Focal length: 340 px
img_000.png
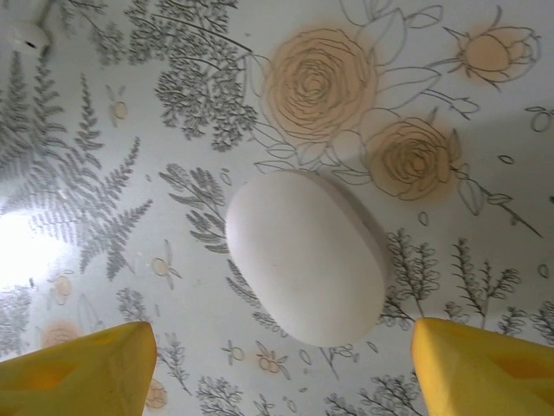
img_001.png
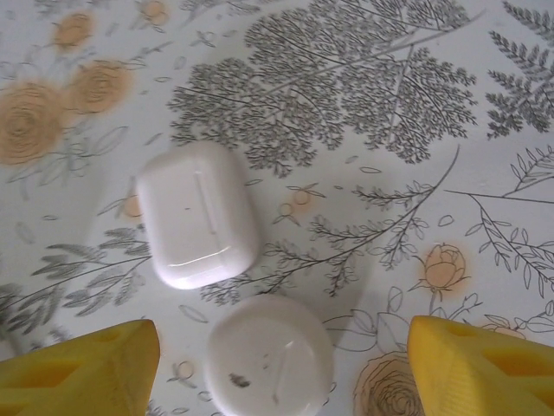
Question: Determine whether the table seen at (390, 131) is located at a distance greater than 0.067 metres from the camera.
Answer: Yes

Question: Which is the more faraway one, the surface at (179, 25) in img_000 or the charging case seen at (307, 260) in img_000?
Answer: The surface at (179, 25) in img_000

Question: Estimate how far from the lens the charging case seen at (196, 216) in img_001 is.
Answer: 0.13 metres

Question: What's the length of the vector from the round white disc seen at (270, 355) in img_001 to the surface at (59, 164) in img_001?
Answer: 0.14 metres

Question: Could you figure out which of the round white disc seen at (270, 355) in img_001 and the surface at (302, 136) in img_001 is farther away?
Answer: The surface at (302, 136) in img_001

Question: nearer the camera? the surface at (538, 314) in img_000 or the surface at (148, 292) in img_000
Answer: The surface at (538, 314) in img_000

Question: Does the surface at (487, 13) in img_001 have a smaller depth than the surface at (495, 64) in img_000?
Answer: No

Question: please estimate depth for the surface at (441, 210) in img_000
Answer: 0.11 metres

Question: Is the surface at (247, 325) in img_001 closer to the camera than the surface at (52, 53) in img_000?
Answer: Yes

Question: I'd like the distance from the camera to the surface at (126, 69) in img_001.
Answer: 0.17 metres

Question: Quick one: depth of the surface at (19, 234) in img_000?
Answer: 0.19 metres

